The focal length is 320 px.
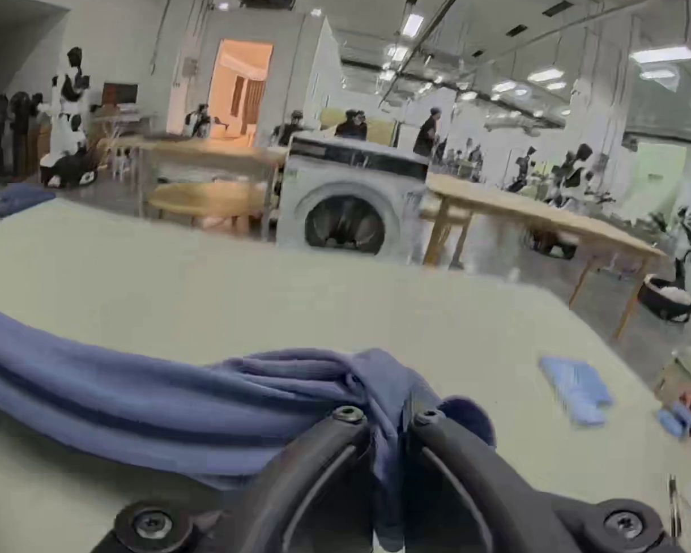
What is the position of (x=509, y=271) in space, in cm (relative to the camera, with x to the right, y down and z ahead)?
(159.0, -3.2, 286.4)

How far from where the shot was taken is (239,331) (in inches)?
19.50

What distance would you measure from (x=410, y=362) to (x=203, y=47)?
6.915 m

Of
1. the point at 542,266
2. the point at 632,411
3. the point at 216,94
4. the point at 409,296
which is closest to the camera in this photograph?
the point at 632,411

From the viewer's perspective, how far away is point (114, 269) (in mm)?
565

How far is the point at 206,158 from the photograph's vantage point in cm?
128.3

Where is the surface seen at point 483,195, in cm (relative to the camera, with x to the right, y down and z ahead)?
(67.8, -39.9, 146.0)

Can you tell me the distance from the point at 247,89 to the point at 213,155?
5684mm

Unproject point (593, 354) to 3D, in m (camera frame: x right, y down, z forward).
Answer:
(0.551, 0.188, 0.570)

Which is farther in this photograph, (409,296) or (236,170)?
(236,170)

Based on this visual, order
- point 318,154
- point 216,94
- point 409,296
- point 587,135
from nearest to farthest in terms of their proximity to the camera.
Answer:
point 409,296
point 318,154
point 587,135
point 216,94

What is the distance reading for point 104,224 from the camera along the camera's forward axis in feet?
2.493

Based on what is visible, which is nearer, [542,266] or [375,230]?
[375,230]

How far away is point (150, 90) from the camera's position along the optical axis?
4528mm

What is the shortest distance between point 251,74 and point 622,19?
7.723m

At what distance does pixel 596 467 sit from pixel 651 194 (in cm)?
499.1

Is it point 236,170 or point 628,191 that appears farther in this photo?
point 628,191

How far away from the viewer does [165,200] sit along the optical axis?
148.5 centimetres

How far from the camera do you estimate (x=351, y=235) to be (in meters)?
1.393

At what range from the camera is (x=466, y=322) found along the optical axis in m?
0.644

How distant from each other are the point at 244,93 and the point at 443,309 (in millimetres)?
6712

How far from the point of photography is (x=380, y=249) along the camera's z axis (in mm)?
1399

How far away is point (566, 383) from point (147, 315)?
0.722 meters
